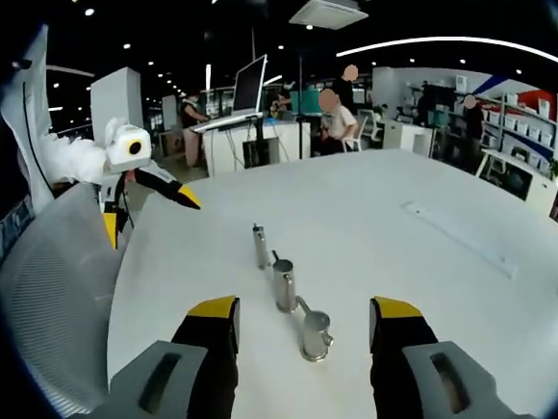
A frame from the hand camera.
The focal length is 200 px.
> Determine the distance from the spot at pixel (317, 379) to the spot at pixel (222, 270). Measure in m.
0.189 meters
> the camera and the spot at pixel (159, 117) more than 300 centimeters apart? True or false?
true
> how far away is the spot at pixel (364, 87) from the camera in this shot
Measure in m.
4.681 meters
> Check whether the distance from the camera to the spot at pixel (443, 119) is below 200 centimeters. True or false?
false
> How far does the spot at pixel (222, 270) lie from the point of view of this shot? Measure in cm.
27.1 centimeters
